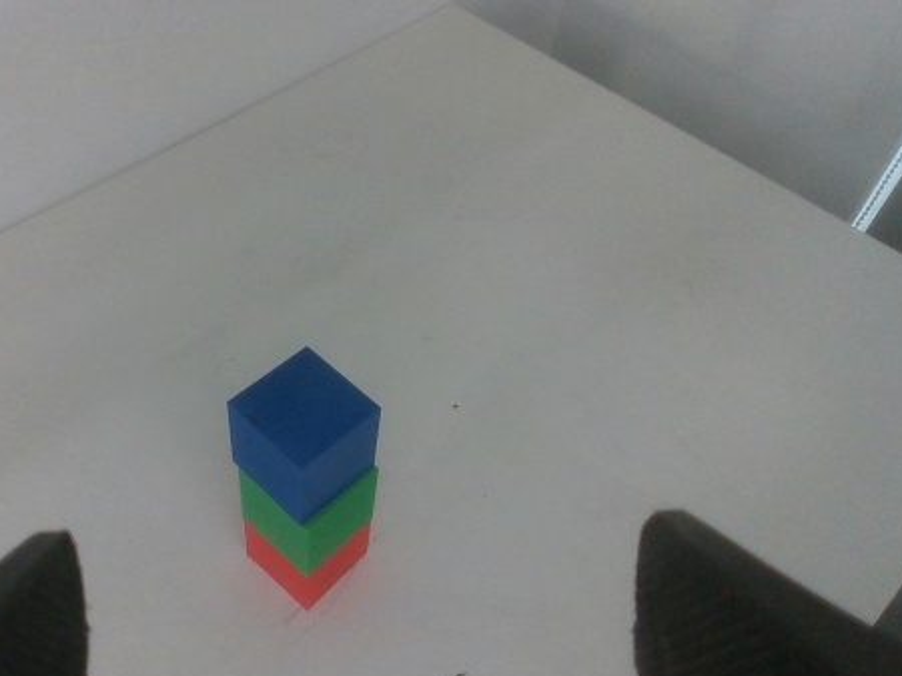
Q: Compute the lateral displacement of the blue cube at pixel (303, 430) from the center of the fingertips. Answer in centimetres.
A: left by 1.8 cm
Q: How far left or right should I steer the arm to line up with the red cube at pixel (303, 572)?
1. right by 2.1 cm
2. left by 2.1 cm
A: 2.
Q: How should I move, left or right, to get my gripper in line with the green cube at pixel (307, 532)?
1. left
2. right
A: 1.
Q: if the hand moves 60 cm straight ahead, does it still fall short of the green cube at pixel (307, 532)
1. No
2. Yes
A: 1.
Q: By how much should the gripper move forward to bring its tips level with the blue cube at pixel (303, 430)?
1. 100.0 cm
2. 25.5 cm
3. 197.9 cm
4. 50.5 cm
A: 2.
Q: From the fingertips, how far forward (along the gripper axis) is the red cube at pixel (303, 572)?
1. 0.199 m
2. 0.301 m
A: 2.
